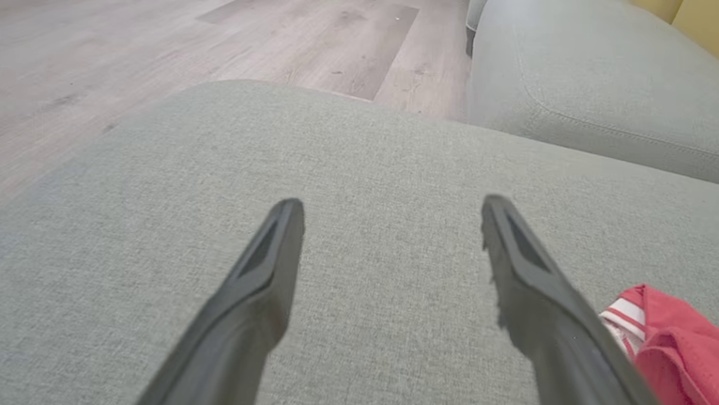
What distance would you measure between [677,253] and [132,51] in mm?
1460

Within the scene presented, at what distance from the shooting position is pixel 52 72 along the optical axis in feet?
3.883

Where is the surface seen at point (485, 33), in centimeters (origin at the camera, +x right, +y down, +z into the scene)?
(35.4, -47.6, 123.9)

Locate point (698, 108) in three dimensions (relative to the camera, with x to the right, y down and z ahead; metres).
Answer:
(0.528, -0.145, 0.663)

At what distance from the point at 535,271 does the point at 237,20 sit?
184.0 centimetres

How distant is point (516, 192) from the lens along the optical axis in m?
0.358

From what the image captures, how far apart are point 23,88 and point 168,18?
2.153 feet

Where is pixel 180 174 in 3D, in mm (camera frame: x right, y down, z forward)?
(-127, -21, 333)

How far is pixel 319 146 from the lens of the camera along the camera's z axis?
0.381 meters

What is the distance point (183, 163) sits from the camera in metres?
0.344

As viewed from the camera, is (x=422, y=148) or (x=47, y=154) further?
(x=47, y=154)

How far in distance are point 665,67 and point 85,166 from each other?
3.034ft

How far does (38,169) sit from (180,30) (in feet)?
2.752

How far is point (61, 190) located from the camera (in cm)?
31.9

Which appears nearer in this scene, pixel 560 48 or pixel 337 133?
pixel 337 133

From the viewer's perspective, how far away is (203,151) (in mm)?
358

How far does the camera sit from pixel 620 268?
0.296m

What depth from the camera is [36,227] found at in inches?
11.31

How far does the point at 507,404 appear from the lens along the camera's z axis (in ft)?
0.713

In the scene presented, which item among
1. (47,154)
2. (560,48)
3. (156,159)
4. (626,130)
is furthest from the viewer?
(47,154)

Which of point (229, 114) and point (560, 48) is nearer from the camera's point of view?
point (229, 114)

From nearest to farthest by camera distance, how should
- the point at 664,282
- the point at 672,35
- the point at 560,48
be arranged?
the point at 664,282 < the point at 560,48 < the point at 672,35

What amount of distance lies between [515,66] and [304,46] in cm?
98.8
